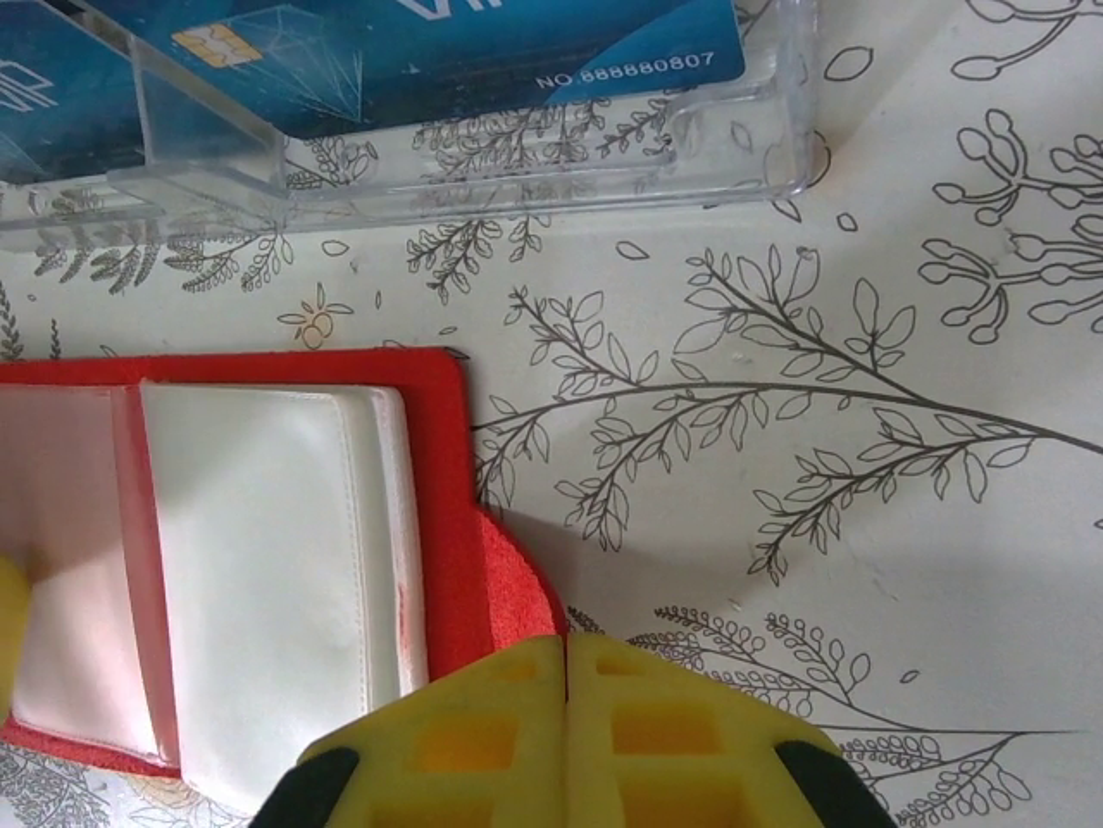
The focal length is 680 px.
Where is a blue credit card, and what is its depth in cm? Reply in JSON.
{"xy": [323, 68], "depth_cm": 10.4}
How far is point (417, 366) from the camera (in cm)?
12.6
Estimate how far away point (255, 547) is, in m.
0.136
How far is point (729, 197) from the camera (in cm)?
10.2
